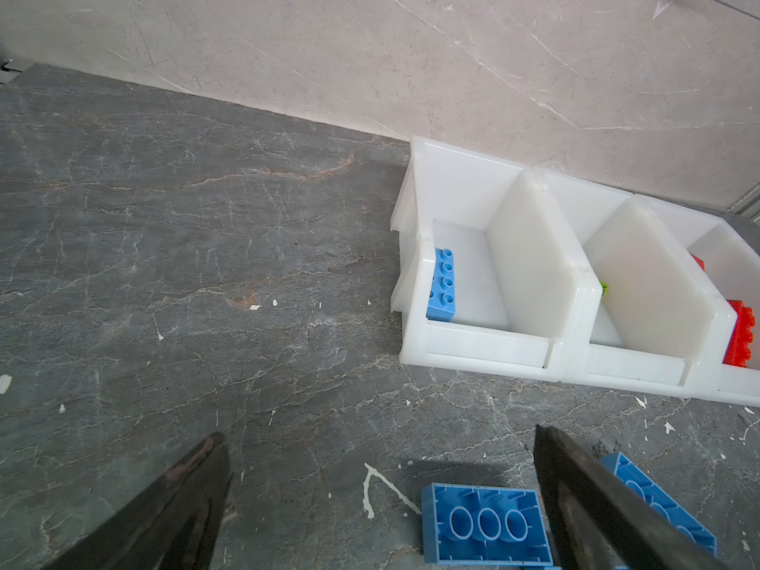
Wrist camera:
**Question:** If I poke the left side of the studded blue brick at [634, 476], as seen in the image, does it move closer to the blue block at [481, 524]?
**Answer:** No

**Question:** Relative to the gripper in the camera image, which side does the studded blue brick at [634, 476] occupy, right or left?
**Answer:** Right

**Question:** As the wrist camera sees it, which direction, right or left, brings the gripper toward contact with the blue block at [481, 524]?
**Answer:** Right

